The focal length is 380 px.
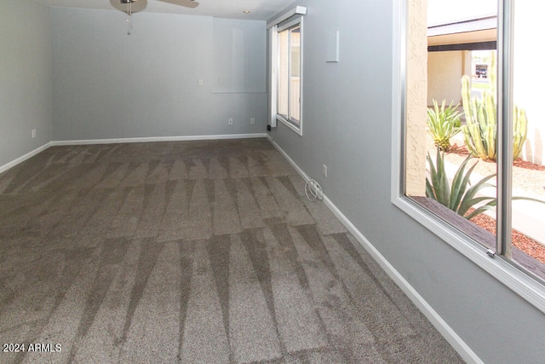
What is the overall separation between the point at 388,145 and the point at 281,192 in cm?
185

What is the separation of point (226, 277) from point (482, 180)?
152 cm

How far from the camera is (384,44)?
2352mm

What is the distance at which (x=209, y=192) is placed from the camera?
13.3ft

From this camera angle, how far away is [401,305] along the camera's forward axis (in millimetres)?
2066

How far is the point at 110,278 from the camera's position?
2.33m

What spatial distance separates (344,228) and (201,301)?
57.3 inches

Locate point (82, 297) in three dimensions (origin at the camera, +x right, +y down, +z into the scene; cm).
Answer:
(-107, 65, 212)

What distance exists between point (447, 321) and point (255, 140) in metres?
5.65

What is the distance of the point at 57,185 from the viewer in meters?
4.26

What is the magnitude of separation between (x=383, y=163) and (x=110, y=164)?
13.6 feet

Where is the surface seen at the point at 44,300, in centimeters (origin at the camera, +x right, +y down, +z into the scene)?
(-126, 66, 208)

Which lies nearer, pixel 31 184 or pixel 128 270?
pixel 128 270

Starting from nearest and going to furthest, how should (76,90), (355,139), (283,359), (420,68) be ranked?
(283,359) < (420,68) < (355,139) < (76,90)

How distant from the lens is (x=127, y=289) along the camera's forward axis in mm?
2211

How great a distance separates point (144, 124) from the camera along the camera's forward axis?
6.91 meters

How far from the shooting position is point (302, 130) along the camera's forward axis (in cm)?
457

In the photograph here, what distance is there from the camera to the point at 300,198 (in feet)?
12.8

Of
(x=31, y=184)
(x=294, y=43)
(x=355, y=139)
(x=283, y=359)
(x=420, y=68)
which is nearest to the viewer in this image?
(x=283, y=359)

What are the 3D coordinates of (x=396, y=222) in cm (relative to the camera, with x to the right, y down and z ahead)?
(76, 24, 230)

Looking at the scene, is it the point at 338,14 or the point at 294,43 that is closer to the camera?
the point at 338,14

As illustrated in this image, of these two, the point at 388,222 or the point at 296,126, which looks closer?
the point at 388,222

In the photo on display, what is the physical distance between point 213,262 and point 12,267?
50.6 inches
